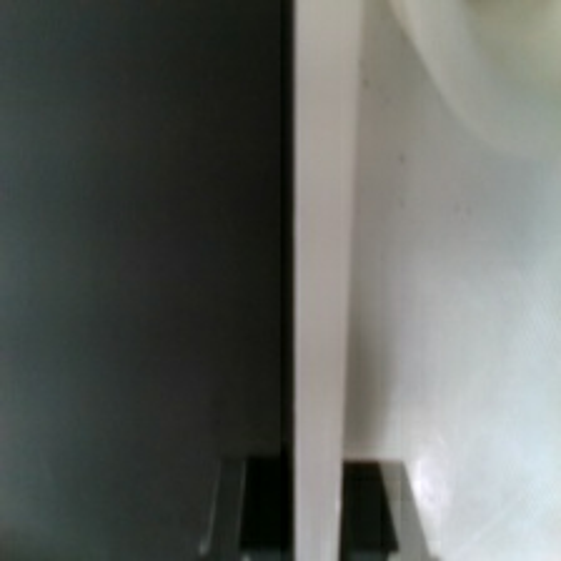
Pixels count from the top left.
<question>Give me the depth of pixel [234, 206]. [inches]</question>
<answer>4 inches</answer>
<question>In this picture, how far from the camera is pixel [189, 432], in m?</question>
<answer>0.12 meters</answer>
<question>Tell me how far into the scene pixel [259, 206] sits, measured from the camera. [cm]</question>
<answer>10 centimeters</answer>
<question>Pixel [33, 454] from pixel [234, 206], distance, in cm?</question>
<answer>10 centimeters</answer>
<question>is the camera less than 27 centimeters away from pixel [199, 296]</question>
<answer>yes</answer>
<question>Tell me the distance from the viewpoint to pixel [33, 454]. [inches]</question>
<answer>6 inches</answer>
